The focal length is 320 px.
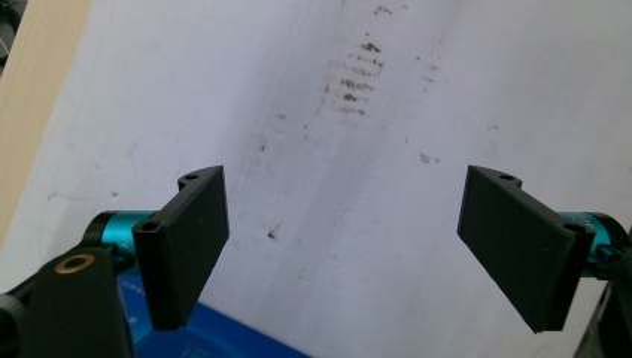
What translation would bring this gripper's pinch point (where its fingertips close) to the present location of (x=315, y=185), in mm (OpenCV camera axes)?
(-10, -2, 164)

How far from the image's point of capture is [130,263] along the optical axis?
0.249 ft

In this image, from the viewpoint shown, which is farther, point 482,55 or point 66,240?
point 66,240

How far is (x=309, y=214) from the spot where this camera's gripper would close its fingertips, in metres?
0.167

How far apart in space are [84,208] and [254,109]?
0.622 ft

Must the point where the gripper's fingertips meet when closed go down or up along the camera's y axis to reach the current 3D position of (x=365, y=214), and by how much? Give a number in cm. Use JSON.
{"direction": "down", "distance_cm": 2.2}

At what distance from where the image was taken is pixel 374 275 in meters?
0.271

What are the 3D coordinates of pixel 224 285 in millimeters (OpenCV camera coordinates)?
(-82, 95, 287)

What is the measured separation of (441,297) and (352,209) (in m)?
0.102

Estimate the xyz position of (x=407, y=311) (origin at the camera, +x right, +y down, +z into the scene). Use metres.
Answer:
(0.076, 0.109, 0.267)

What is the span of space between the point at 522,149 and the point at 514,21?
104mm

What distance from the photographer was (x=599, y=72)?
252 millimetres

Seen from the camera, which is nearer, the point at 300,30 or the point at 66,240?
the point at 300,30

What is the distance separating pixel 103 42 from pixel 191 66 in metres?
0.094

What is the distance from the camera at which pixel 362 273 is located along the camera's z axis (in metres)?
0.272

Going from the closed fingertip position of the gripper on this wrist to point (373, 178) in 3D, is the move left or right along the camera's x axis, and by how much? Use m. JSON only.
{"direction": "right", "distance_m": 0.038}

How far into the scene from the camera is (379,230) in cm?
27.1

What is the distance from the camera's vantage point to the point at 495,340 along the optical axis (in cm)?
25.9

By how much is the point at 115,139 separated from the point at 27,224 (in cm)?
12.4

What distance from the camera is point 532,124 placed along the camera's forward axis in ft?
0.844

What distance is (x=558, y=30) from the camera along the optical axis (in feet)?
0.838

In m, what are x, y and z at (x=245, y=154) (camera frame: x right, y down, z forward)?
(-0.063, -0.022, 0.286)

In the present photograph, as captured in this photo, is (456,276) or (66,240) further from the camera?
(66,240)

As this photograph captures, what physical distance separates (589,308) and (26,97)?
0.552m

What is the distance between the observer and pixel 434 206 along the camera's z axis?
0.871 ft
